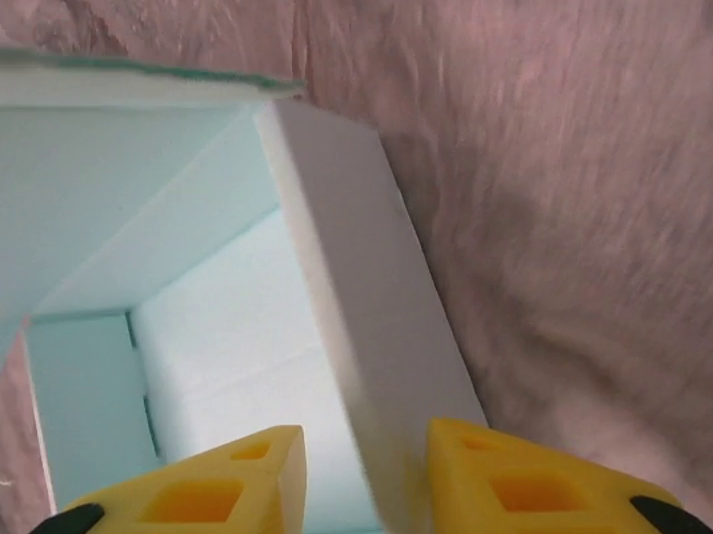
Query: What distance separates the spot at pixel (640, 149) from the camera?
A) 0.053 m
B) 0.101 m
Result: B)
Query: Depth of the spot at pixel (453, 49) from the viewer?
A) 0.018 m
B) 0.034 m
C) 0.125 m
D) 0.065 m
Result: C)
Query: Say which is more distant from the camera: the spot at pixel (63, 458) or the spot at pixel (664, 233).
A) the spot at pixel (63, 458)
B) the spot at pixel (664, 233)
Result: A)
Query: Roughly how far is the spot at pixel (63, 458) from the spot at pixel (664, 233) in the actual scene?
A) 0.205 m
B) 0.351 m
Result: A)
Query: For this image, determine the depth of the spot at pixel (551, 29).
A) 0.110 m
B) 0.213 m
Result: A)
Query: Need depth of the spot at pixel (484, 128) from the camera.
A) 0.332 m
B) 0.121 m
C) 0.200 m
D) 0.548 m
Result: B)
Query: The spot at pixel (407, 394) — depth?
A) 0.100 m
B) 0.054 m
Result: A)
